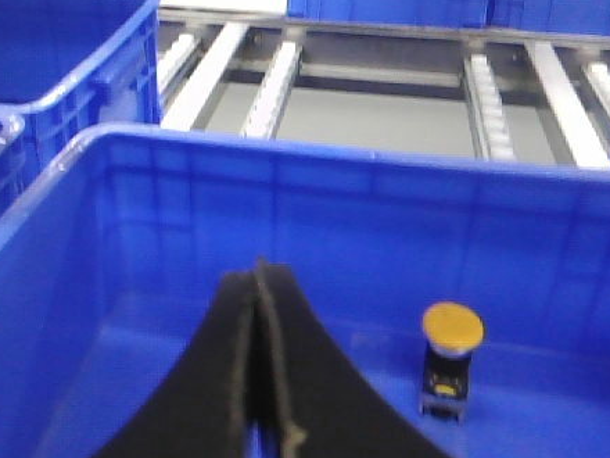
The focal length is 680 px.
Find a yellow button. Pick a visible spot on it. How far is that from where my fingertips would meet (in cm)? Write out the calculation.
Where the fingertips would meet: at (260, 321), depth ≈ 11.7 cm
Yellow button: at (451, 326), depth ≈ 44.4 cm
Forward = object depth - fingertip depth = 44.4 - 11.7 = 32.7 cm
Right of the fingertips ≈ 13.2 cm
Down from the fingertips ≈ 9.3 cm
Distance = sqrt(forward^2 + right^2 + down^2) = sqrt(32.7^2 + 13.2^2 + 9.3^2) = 36.5 cm
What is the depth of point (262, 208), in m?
0.508
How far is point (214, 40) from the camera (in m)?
1.157
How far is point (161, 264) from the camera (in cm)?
55.5
